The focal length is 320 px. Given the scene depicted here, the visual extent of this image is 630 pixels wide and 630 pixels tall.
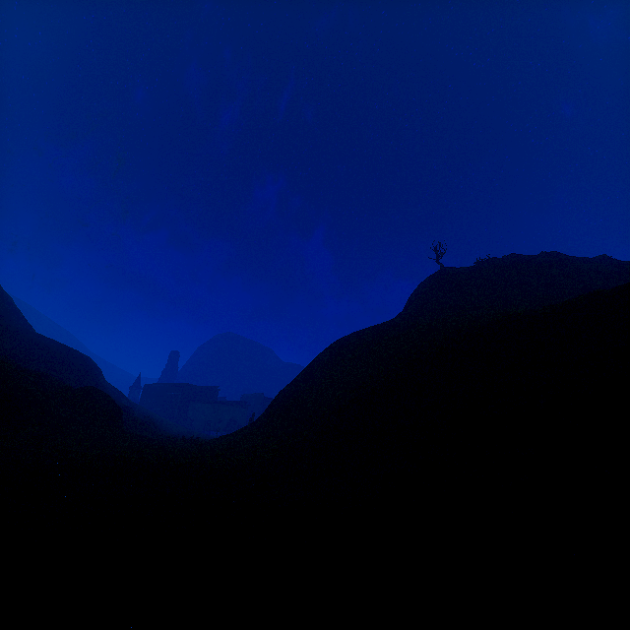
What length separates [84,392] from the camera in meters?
22.5

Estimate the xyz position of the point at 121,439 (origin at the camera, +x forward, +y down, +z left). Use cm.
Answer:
(1978, 782, 1215)

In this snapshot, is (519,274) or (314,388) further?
(519,274)

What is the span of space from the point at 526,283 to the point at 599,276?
6.55 meters

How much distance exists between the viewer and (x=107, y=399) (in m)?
23.7

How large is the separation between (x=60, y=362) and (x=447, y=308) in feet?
145

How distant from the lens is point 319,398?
861 inches

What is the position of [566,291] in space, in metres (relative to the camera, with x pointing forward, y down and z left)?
(26.11, -1.92, -20.85)

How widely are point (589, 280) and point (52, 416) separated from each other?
41.0 meters

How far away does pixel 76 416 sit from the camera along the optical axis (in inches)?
765

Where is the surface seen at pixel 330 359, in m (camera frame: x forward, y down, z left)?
(27.30, 3.88, -1.32)

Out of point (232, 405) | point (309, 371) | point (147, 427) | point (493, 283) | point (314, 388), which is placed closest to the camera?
point (314, 388)

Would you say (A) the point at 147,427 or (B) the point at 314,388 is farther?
(A) the point at 147,427

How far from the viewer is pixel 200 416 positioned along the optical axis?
244ft

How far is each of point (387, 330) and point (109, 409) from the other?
22.0 meters

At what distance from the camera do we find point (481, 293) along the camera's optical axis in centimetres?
2972

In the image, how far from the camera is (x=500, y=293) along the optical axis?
96.4 ft

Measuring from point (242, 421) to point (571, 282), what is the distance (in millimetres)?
71506

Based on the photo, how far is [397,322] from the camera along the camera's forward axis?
93.2 ft

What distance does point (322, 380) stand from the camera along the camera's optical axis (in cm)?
2453

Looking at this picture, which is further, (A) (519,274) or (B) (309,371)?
(A) (519,274)

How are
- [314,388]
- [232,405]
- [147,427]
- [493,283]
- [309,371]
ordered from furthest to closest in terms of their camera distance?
1. [232,405]
2. [147,427]
3. [493,283]
4. [309,371]
5. [314,388]

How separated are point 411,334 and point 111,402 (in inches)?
891
